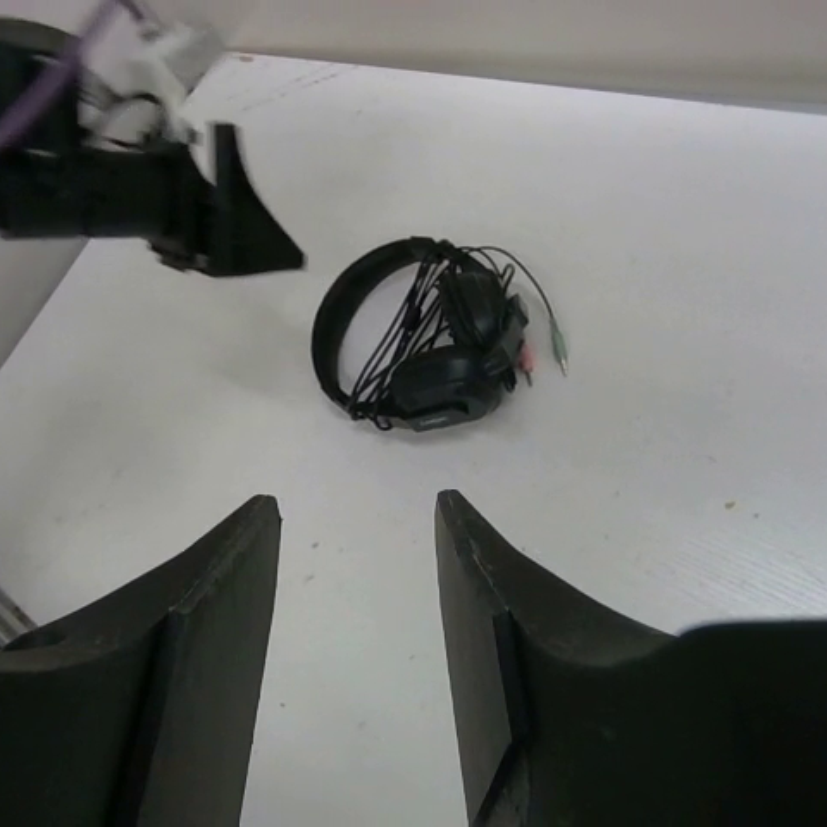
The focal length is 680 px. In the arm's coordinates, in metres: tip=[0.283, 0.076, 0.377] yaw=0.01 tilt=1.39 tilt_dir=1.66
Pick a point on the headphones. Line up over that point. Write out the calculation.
Headphones: pixel (421, 354)
Spot straight below the gripper: (585, 690)
Gap right in the picture ≈ -0.078 m
Gap up in the picture ≈ 0.234 m
Picture right, in the arm's axes = (cos(yaw), sin(yaw)) = (cos(0.01), sin(0.01)) = (1.000, 0.010)
Picture up, in the arm's axes = (-sin(yaw), cos(yaw)) = (-0.010, 1.000)
Move = gap right * picture right + gap up * picture up = -0.078 * (1.000, 0.010) + 0.234 * (-0.010, 1.000) = (-0.080, 0.233) m
Goal = tip + move = (0.283, 0.076) + (-0.080, 0.233) = (0.203, 0.309) m
Distance to move = sqrt((-0.080)^2 + 0.233^2) = 0.246 m
Already lined up (within 0.02 m)? 0.246 >= 0.02, so no
